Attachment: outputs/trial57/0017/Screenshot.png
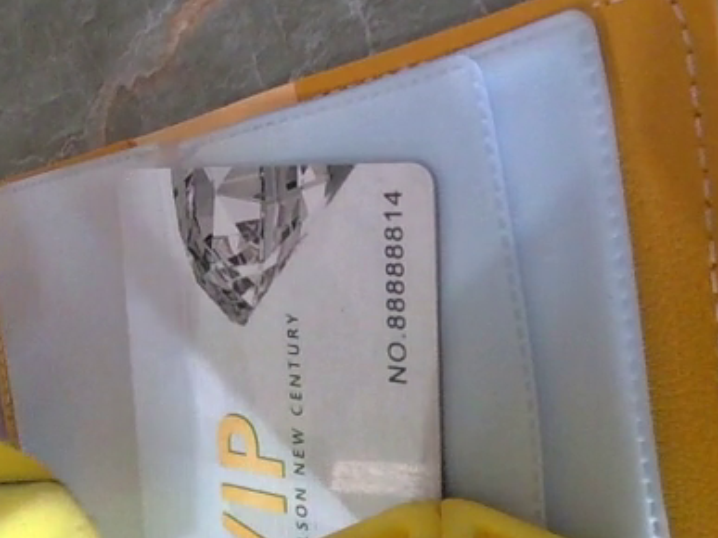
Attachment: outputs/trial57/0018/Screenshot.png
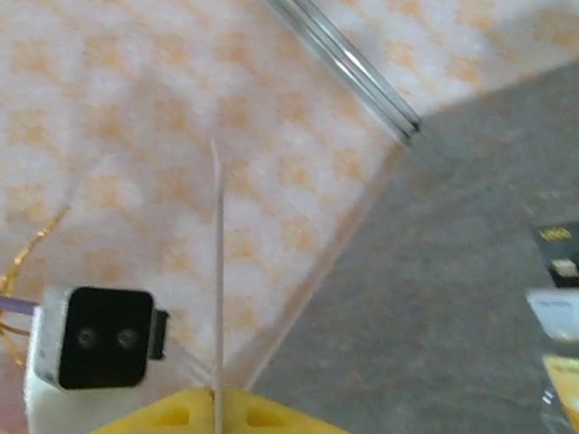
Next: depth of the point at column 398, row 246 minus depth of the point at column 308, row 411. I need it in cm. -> 9.8
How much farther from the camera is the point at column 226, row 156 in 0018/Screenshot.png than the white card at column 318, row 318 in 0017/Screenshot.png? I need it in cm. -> 70.4
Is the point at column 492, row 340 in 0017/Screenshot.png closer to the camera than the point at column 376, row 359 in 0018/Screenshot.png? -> Yes
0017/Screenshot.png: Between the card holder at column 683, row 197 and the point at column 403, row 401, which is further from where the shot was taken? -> point at column 403, row 401
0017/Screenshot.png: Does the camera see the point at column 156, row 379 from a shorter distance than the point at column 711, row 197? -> No
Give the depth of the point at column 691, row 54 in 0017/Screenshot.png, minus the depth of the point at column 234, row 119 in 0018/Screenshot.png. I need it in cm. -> -74.6
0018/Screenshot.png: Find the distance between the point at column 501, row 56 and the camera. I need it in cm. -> 74.9
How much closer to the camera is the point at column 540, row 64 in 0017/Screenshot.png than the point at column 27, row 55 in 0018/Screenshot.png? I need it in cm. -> 60.7
